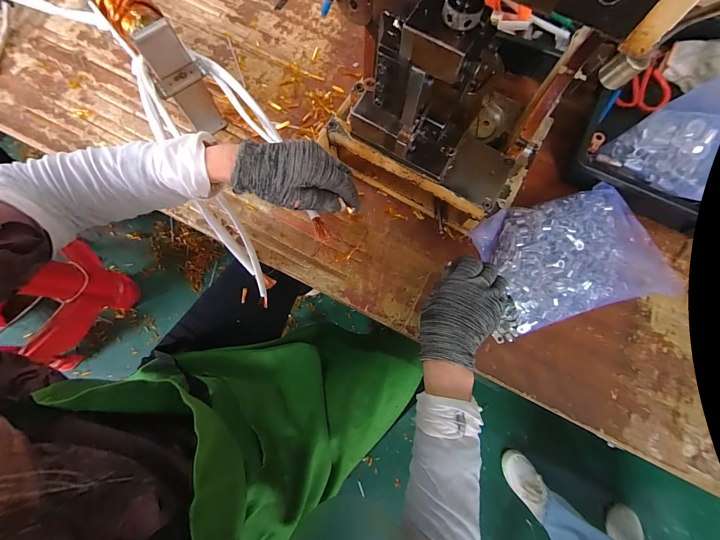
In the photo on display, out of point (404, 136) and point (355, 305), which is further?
point (355, 305)

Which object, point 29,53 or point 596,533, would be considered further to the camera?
point 596,533

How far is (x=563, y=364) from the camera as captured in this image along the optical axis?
1.362 feet

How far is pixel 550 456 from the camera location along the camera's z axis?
950 millimetres

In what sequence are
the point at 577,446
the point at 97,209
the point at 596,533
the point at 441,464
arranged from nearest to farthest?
1. the point at 441,464
2. the point at 97,209
3. the point at 596,533
4. the point at 577,446

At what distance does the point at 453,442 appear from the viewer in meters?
0.295

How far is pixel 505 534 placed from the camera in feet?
2.926

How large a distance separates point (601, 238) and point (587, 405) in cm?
22.8

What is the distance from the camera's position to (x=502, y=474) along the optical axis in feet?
3.156

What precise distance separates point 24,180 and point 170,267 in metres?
0.943

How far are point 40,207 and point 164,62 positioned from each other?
229mm

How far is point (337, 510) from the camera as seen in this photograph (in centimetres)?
98.1

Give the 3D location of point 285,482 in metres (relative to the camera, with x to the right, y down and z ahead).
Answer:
(-0.106, 0.303, 0.434)

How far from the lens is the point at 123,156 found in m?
0.300

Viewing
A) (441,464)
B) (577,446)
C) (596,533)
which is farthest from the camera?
(577,446)

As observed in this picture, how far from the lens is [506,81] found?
528mm

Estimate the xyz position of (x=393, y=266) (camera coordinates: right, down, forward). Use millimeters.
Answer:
(48, -5, 448)

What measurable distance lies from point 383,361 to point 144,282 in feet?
3.315

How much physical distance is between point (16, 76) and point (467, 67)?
718mm

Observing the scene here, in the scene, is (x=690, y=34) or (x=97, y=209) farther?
(x=690, y=34)

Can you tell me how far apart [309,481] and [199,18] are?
0.802m

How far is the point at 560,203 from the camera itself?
1.426 ft

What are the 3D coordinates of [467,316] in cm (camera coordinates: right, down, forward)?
(11.6, 5.0, 32.9)
